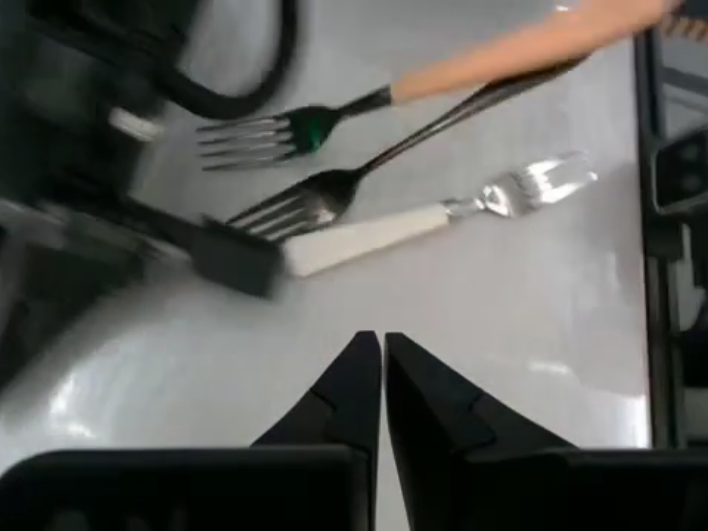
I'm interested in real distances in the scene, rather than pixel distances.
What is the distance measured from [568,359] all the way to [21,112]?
301mm

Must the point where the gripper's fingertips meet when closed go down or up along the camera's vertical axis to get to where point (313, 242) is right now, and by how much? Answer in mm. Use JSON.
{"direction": "up", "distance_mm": 33}

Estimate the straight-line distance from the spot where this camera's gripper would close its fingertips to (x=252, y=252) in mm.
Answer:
127

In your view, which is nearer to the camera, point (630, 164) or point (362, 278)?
point (362, 278)

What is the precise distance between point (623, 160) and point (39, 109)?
367 mm

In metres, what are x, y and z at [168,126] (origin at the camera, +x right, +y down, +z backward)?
(-0.102, -0.077, -0.259)

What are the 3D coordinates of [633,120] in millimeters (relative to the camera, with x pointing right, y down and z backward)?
(214, -112, -373)

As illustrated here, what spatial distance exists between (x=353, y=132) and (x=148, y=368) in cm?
17.9

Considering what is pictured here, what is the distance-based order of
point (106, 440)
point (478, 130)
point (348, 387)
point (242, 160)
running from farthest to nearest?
point (478, 130)
point (242, 160)
point (106, 440)
point (348, 387)

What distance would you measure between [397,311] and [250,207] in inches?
3.97

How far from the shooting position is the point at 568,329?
0.305m

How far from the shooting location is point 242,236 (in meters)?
0.222

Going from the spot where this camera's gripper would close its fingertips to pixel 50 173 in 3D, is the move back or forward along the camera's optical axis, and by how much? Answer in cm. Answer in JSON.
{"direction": "forward", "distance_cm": 3.9}

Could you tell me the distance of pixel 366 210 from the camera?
28.3 cm

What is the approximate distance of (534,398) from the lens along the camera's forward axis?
0.285 metres

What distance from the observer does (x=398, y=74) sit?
31.8 centimetres

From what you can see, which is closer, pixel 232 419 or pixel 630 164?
pixel 232 419

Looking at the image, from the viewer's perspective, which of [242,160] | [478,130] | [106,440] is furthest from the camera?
[478,130]

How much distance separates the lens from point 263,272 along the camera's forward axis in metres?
0.226

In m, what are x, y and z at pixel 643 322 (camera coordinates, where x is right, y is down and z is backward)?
(0.193, 0.038, -0.323)

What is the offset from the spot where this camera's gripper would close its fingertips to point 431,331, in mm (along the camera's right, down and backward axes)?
(38, 17, -166)

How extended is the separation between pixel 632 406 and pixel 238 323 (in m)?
0.249

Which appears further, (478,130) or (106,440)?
(478,130)

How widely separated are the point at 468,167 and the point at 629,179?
0.435 ft

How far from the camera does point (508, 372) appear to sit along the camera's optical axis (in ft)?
0.931

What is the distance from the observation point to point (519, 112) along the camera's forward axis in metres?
0.343

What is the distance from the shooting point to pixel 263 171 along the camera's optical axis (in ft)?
0.884
